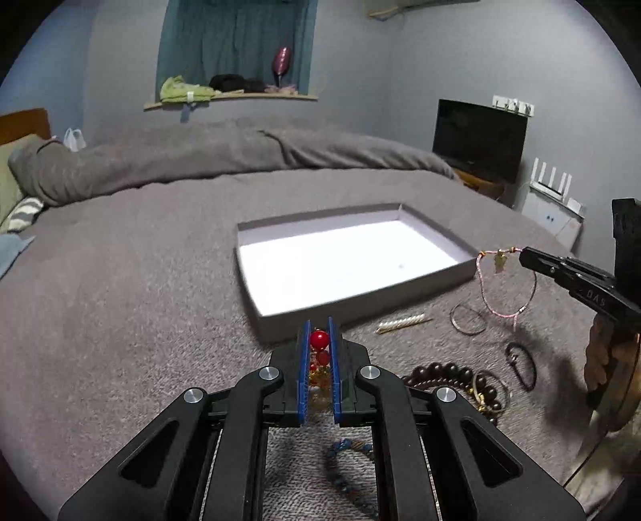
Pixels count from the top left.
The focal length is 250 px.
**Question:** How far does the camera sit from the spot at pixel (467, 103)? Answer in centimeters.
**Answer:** Roughly 116.0 cm.

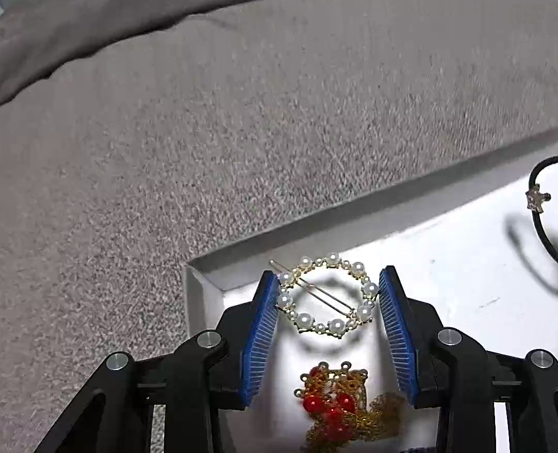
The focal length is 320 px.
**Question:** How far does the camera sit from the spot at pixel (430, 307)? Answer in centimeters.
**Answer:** Roughly 9.0 cm.

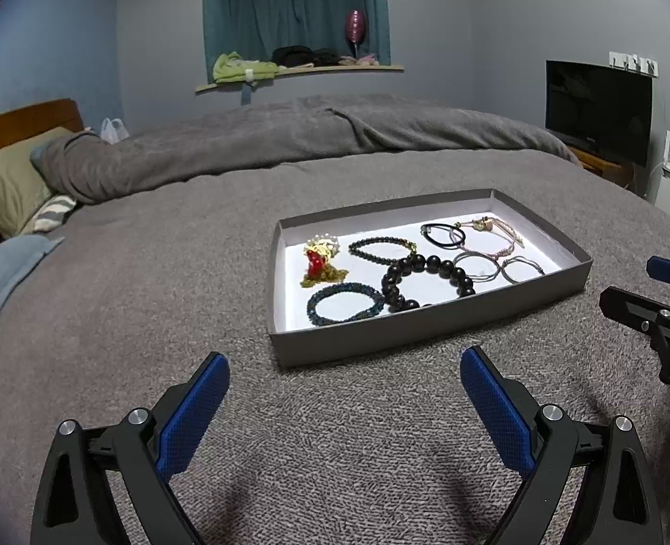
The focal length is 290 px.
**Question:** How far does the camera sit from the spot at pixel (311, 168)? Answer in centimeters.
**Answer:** Roughly 63.4 cm.

